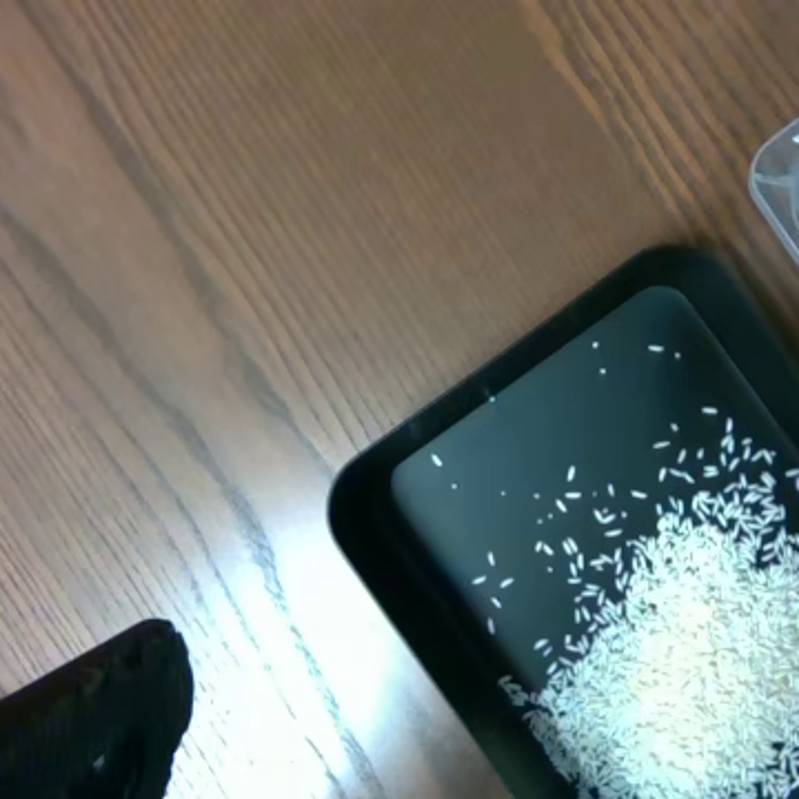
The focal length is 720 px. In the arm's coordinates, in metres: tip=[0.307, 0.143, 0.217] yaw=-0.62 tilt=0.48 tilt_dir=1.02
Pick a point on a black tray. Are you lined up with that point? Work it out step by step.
Black tray: pixel (447, 496)
Going straight down, the gripper lands at: (519, 490)
Gap right in the image ≈ -0.032 m
Gap up in the image ≈ -0.003 m
Image right, in the arm's axes = (cos(yaw), sin(yaw)) = (cos(-0.62), sin(-0.62)) = (0.814, -0.581)
Image up, in the arm's axes = (-sin(yaw), cos(yaw)) = (0.581, 0.814)
Move = gap right × image right + gap up × image up = -0.032 × (0.814, -0.581) + (-0.003) × (0.581, 0.814) = (-0.028, 0.016) m
New position = tip + move = (0.307, 0.143) + (-0.028, 0.016) = (0.279, 0.159) m
Length of the move = √((-0.028)² + 0.016²) = 0.032 m
Lined up (within 0.02 m)? 0.032 ≥ 0.02, so no
